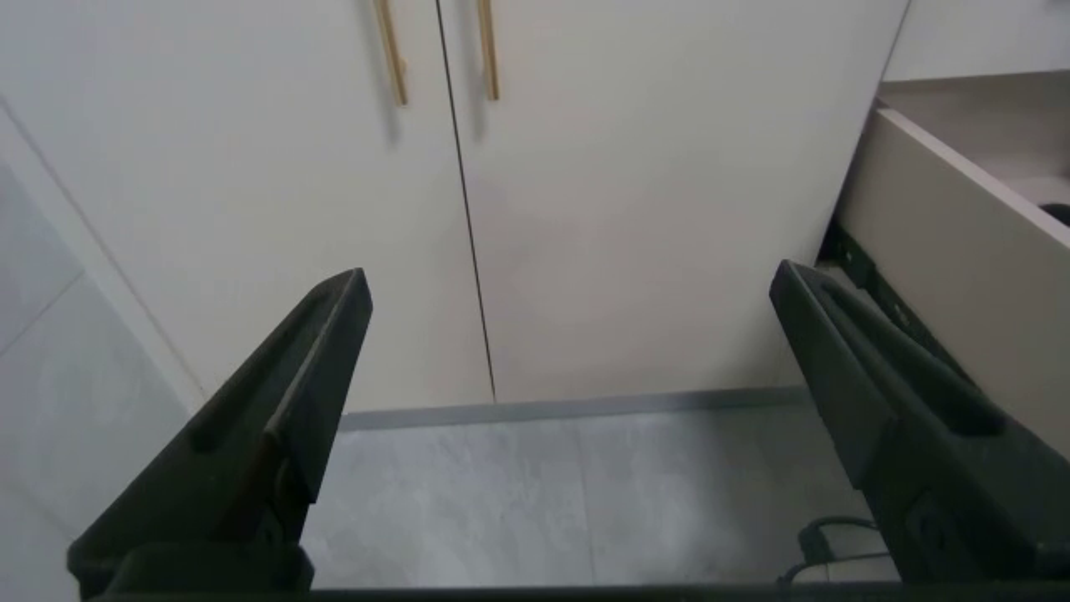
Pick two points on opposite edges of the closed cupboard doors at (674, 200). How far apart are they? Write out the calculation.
Actual size ≈ 40.4 cm
Opposite edges: (468, 200), (835, 200)
Size in pixels = 835 - 468 = 367 px
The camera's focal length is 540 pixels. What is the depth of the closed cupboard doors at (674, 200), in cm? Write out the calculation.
Depth = focal length × actual size / size in pixels = 540 × 40.4 / 367 = 59.4 cm
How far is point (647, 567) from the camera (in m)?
0.727
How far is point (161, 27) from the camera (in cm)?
43.8
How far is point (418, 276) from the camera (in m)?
0.631
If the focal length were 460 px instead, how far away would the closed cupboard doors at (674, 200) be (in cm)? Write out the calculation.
Depth = focal length × actual size / size in pixels = 460 × 40.4 / 367 = 50.6 cm
